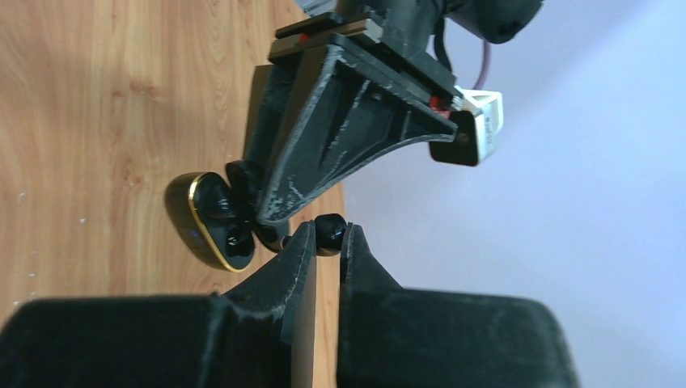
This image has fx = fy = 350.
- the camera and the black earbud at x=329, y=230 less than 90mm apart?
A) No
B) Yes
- A
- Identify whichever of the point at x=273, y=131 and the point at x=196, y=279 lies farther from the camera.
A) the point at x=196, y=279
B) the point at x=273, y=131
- A
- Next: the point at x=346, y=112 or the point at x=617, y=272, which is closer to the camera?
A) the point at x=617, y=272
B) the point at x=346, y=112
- B
